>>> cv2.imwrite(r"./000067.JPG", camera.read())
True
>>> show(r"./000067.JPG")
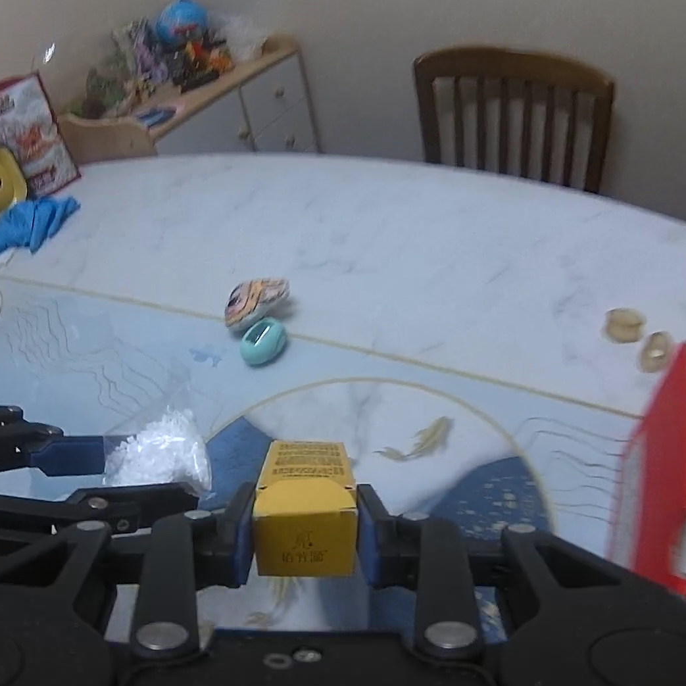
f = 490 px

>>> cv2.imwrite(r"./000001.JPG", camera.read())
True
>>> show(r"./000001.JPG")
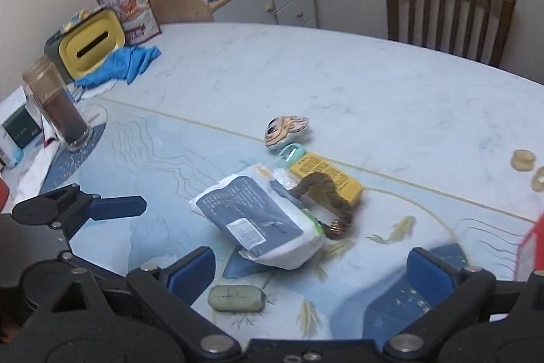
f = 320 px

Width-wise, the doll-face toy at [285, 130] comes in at 1.9 in.
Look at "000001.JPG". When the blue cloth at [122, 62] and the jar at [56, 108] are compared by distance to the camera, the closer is the jar.
